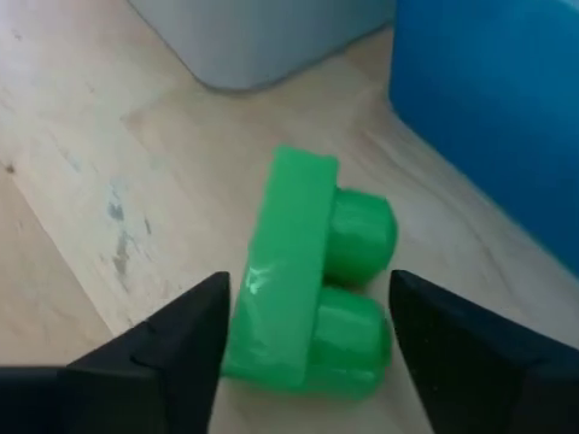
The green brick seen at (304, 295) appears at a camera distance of 9.2 centimeters.
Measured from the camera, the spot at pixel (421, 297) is 8.8 centimeters away.
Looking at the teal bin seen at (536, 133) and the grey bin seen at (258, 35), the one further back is the grey bin.
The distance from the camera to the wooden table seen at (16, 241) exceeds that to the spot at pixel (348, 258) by 2.4 centimeters.
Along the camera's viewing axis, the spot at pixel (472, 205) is 14.0 centimeters out.
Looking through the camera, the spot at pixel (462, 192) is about 14.3 centimeters away.
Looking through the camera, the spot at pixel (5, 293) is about 12.3 centimeters away.
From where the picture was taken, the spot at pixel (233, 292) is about 12.4 centimeters away.
